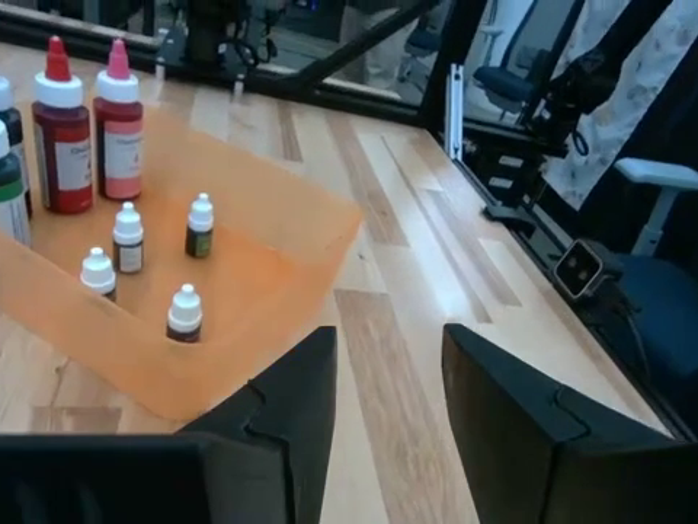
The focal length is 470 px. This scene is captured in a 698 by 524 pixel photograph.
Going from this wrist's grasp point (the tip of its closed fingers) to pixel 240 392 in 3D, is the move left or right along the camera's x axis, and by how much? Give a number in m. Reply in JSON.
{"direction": "left", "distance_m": 0.027}

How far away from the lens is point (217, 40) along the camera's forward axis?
67.5 cm

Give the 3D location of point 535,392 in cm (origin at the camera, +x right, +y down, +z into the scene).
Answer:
(2.8, 2.0, 7.0)

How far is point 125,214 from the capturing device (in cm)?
30.9

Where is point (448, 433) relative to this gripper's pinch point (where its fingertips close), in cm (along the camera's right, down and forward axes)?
(5.1, 8.6, 18.0)

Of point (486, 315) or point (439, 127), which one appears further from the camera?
point (439, 127)

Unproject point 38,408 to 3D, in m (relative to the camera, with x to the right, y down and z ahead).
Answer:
(-0.156, 0.073, 0.234)

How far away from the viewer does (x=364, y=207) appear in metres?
0.510

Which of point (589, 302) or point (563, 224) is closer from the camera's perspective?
point (589, 302)

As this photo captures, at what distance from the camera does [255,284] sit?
0.356 metres

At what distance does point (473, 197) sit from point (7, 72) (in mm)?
586

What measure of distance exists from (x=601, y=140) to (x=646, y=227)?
1486mm

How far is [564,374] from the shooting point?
0.365 metres

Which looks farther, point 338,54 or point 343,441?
point 338,54

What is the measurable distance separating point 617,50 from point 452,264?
22.80 inches

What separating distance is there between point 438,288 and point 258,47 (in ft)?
1.633

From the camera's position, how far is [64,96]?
1.040 feet

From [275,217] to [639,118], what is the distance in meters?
2.544

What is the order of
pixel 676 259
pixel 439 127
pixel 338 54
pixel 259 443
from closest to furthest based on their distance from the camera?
pixel 259 443 → pixel 338 54 → pixel 439 127 → pixel 676 259

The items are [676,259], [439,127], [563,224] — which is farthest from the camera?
[563,224]

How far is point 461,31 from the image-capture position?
0.722 m

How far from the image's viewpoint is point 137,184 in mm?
397

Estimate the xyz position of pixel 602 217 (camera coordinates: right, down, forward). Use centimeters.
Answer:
(134.9, -23.6, 248.7)

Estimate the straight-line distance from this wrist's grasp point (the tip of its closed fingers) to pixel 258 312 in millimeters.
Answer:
148

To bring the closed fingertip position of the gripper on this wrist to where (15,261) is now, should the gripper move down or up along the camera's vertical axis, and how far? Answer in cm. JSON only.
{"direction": "up", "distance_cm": 2.1}

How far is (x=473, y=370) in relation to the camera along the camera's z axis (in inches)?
3.27

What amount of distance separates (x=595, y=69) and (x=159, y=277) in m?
0.790
